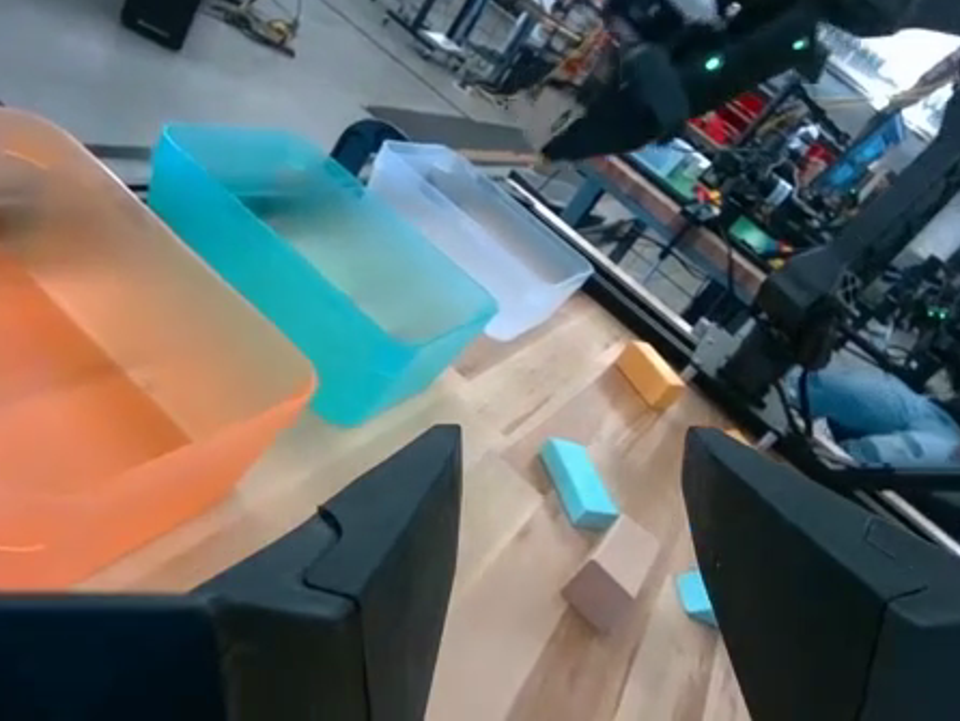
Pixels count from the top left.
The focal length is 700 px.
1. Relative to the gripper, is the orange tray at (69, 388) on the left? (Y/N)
Y
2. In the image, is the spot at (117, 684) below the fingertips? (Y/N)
Y
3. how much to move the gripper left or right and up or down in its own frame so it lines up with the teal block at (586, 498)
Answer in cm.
2.8cm to the right, 17.9cm down
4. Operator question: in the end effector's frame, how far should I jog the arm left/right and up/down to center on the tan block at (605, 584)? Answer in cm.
3.1cm to the right, 18.0cm down
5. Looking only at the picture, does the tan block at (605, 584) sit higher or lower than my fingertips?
lower
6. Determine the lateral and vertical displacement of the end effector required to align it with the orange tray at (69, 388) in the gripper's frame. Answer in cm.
19.6cm to the left, 6.0cm down
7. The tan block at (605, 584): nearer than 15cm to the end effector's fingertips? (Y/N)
N
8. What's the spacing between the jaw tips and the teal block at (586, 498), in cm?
32.4cm
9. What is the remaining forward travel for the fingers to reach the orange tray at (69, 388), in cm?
16.2cm
